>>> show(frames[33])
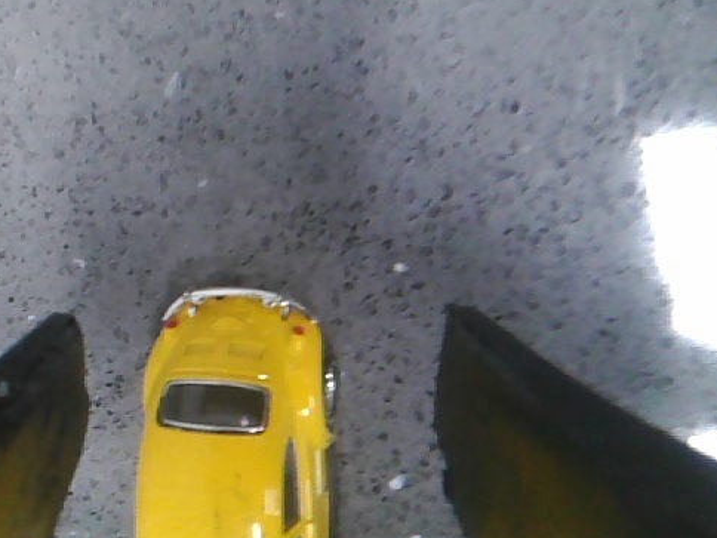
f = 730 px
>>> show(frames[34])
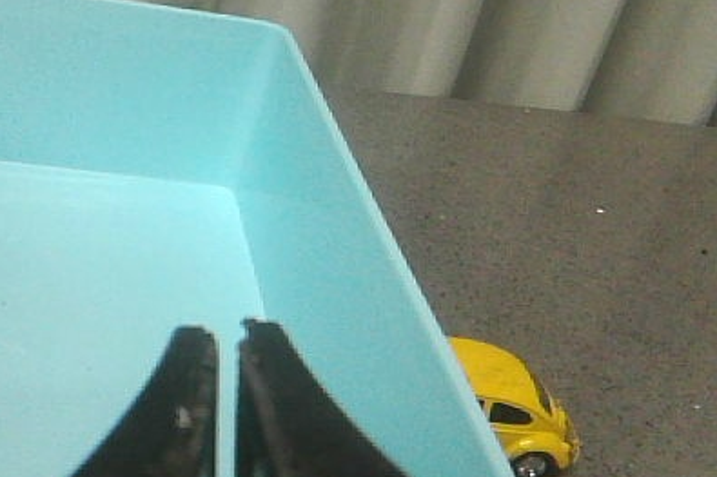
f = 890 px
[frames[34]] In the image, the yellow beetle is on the right.
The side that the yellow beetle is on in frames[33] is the left.
